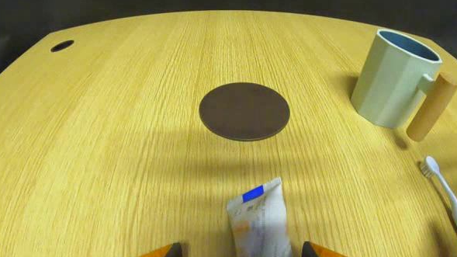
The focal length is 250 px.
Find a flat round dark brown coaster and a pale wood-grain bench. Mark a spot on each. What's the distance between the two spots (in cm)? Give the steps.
Flat round dark brown coaster: pixel (244, 111), depth ≈ 25.5 cm
Pale wood-grain bench: pixel (70, 155), depth ≈ 20.4 cm
Offset across the image ≈ 17.9 cm
Depth offset = 25.5 − 20.4 = 5.1 cm
Distance = √(offset across the image² + depth offset²) = √(17.9² + 5.1²) = 18.6 cm
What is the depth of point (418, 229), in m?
0.17
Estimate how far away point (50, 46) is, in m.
0.38
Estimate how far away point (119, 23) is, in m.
0.42
